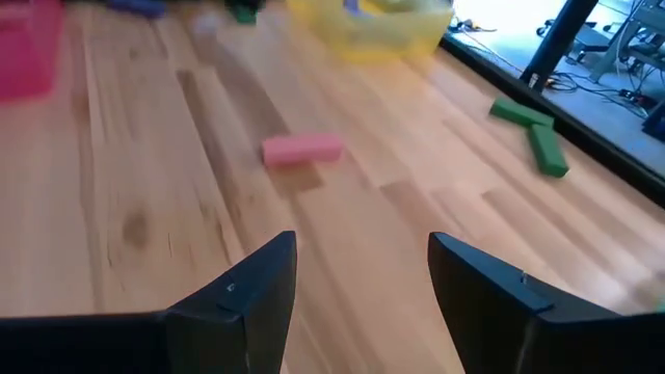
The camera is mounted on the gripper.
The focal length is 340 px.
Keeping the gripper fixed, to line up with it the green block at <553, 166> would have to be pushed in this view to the left.
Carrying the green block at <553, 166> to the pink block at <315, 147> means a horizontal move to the left in the frame.
